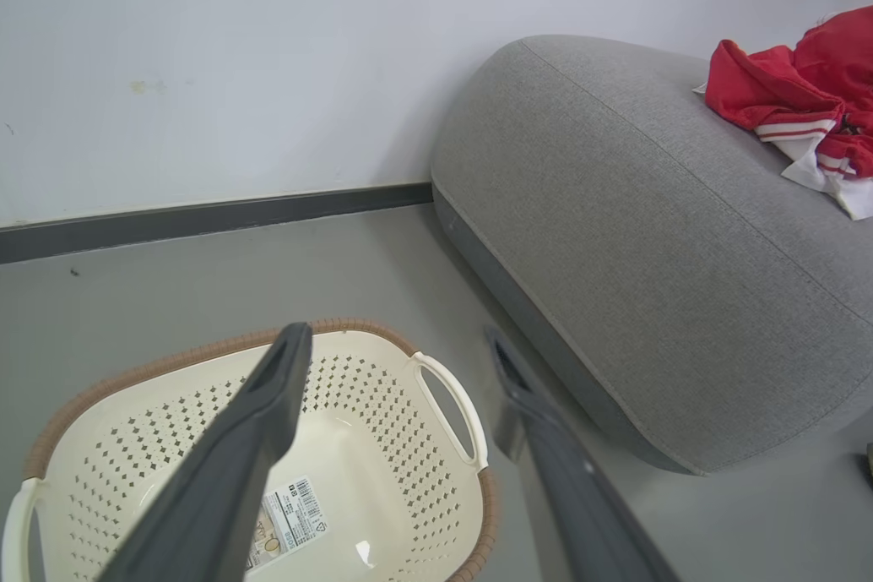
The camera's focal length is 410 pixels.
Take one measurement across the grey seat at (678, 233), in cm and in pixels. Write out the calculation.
True span ≈ 34.2 cm
Endpoints: (588, 413), (733, 126)
Span in the image = √((733 − 588)² + (413 − 126)²) = 322 px
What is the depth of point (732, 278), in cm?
34.8
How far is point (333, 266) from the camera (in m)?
0.603
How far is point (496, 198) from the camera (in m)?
0.517
